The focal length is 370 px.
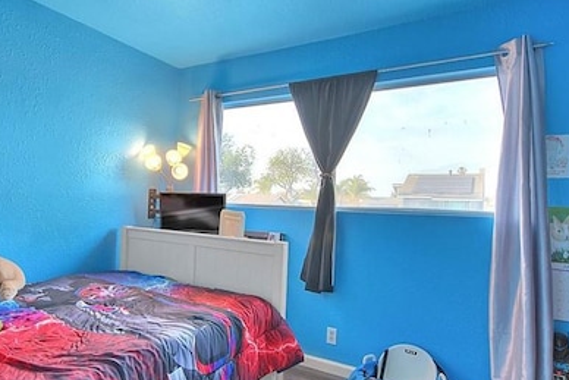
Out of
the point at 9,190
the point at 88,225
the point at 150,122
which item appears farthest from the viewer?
the point at 150,122

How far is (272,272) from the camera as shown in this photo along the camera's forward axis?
80.7 inches

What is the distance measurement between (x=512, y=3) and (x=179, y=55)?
7.46 ft

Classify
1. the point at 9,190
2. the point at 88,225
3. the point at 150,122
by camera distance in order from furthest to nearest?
1. the point at 150,122
2. the point at 88,225
3. the point at 9,190

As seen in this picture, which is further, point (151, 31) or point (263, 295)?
point (151, 31)

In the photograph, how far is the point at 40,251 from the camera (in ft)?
7.43

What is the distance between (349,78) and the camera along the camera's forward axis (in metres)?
2.62

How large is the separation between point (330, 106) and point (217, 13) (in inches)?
37.9

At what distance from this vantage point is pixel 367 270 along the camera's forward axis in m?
2.55

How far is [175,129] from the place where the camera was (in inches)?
130

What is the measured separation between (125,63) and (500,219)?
2.72 metres

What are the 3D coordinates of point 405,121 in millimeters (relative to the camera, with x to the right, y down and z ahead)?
(780, -453, 2578)

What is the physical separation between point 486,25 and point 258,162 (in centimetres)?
171

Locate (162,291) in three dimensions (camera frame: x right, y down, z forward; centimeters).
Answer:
(-72, 59, 210)

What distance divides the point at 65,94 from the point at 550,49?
9.44 ft

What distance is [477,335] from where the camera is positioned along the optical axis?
2257 mm

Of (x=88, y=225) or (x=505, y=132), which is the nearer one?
(x=505, y=132)

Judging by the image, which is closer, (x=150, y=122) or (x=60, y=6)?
(x=60, y=6)

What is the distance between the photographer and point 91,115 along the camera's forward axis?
253 cm

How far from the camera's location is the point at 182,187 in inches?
128

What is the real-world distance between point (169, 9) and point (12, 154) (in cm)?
130

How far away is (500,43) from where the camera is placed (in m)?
2.29

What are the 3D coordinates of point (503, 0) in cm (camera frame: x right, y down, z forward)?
(122, -106, 227)
